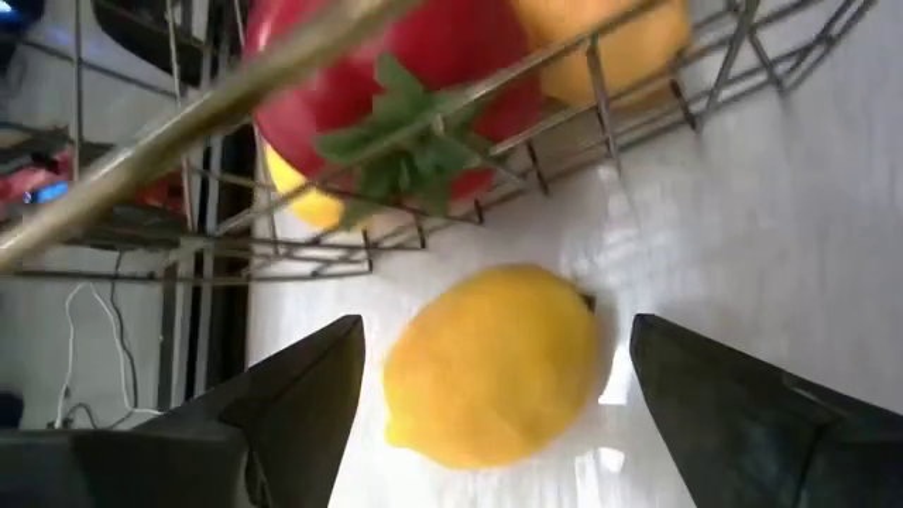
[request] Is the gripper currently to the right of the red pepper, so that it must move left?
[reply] yes
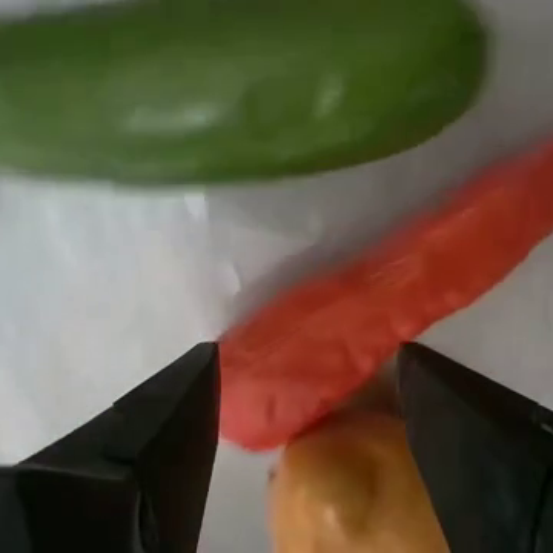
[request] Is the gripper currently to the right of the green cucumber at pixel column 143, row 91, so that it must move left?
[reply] yes
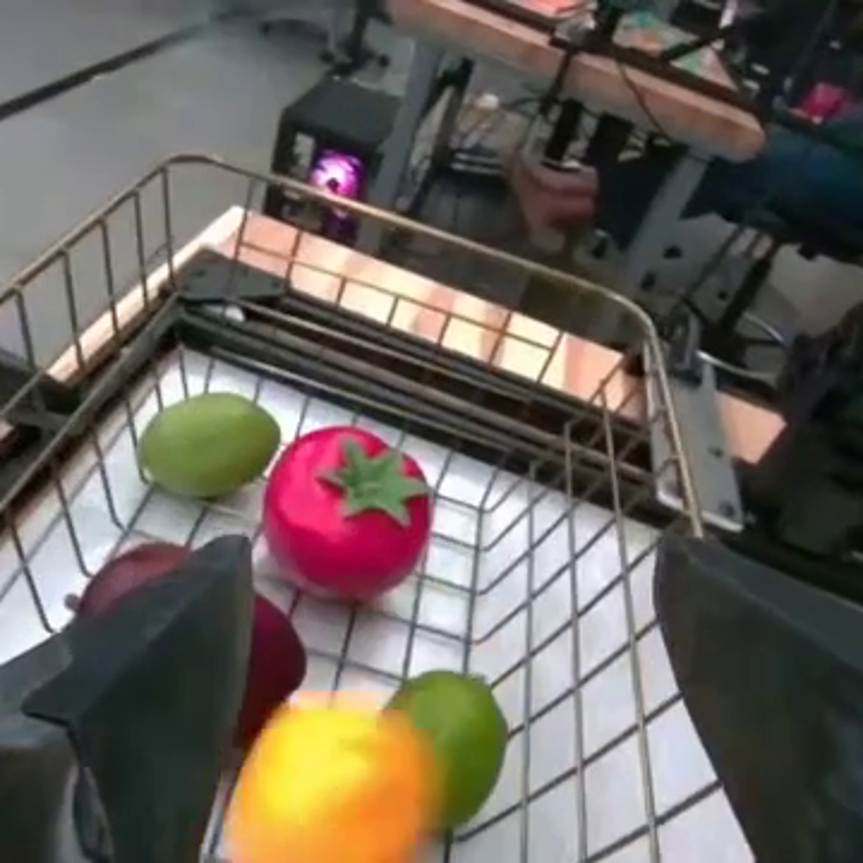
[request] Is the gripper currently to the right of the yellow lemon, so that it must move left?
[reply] yes
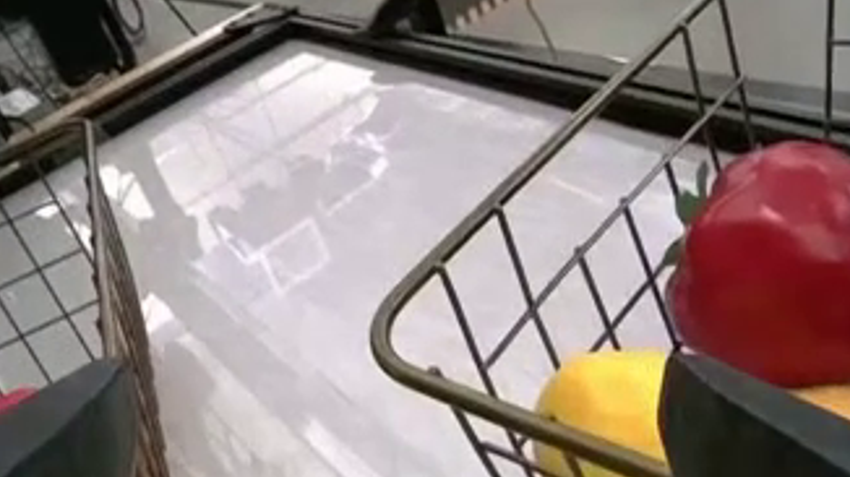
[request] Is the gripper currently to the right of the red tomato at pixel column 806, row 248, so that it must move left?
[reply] no
